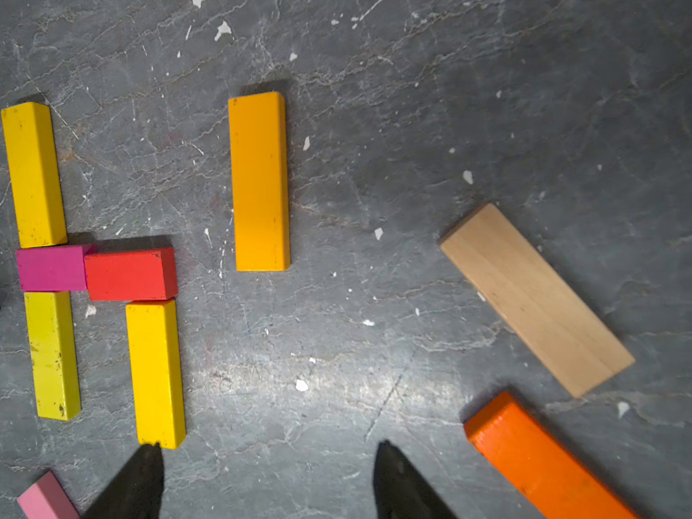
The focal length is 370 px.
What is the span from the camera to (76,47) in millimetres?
213

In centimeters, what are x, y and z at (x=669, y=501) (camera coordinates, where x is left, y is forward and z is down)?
(-15.2, 21.2, 10.9)

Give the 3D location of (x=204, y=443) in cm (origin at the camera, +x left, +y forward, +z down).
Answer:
(9.7, 23.8, 11.6)

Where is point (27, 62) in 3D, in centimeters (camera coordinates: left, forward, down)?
(22.3, 21.8, -13.0)

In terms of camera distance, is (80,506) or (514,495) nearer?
(514,495)

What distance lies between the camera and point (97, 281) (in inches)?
8.46

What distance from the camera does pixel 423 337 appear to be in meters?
0.213

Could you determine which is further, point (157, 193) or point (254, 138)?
point (157, 193)

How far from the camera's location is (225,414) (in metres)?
0.233

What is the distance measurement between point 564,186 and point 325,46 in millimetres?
136

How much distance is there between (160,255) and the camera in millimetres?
208

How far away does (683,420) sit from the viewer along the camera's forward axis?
0.678 feet

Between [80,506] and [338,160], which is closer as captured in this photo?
[338,160]

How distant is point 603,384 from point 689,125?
0.379 ft

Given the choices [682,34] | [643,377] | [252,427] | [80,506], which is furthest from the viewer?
[80,506]

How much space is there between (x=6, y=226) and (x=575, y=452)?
0.389 metres

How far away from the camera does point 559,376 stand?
19.6cm

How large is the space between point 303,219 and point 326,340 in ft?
0.222

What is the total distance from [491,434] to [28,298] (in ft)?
0.989

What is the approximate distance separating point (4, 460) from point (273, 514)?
24.1cm

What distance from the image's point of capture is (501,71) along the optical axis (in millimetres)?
194

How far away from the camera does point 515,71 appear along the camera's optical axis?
193mm

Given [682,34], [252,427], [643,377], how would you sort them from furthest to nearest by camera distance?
[252,427]
[643,377]
[682,34]
